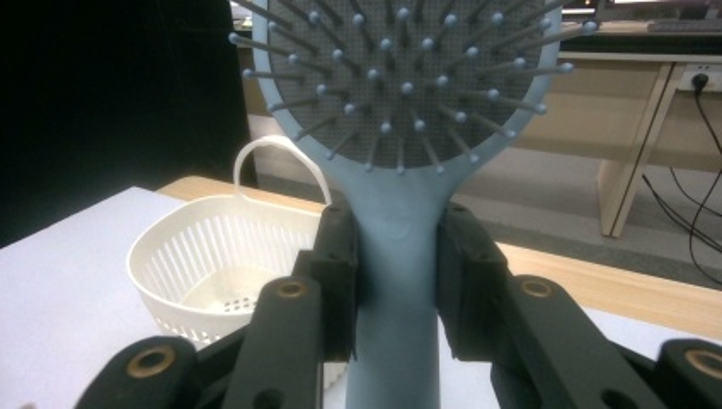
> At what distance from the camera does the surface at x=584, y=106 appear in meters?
1.42
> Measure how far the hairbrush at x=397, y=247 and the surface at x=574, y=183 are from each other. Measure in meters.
2.27
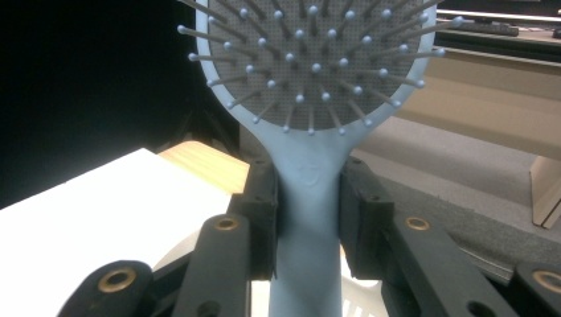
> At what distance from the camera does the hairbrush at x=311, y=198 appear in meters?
0.09
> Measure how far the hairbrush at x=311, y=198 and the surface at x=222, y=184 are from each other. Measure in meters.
0.36
